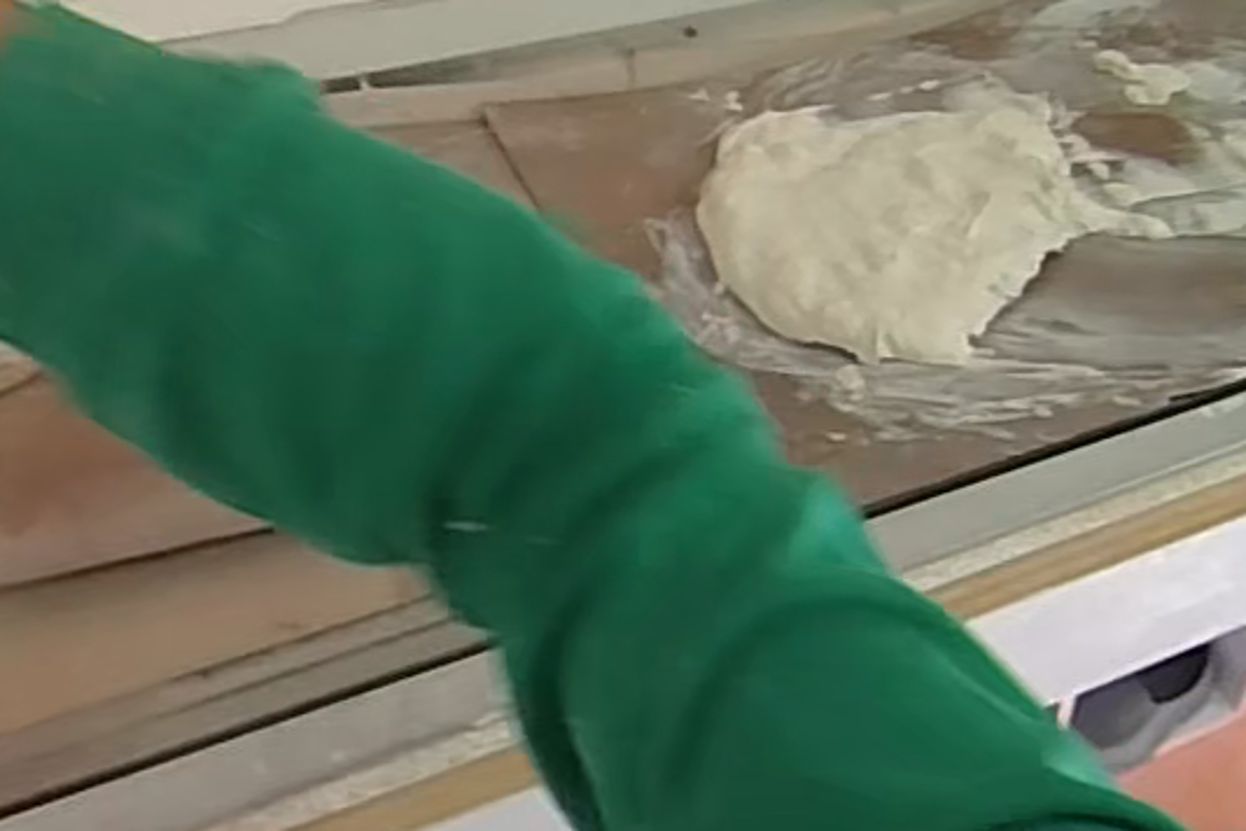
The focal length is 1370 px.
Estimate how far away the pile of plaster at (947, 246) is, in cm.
74.9
